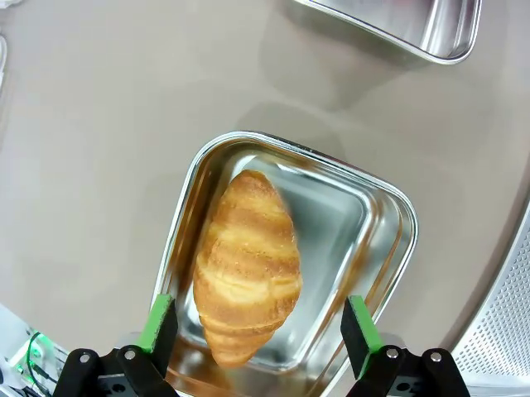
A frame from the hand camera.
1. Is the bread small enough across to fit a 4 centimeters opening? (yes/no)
No.
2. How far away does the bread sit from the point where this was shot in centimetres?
Roughly 16.9 centimeters.
